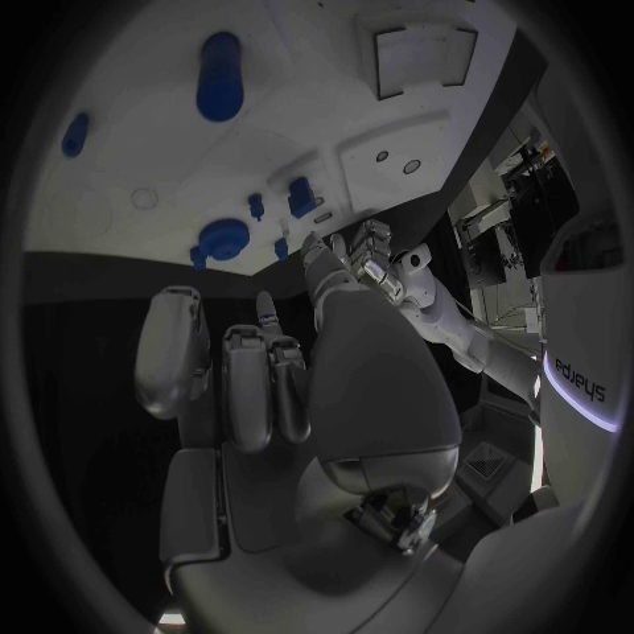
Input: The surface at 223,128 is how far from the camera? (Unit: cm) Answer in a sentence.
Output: It's about 7.5 centimeters away.
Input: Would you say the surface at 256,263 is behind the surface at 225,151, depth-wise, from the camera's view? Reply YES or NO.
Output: YES
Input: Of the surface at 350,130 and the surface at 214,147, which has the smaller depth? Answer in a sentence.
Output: The surface at 214,147 is the nearer one.
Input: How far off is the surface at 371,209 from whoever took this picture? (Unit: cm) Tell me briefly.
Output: About 25.1 centimeters.
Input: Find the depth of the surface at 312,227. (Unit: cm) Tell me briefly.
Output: Roughly 25.0 centimeters from the viewpoint.
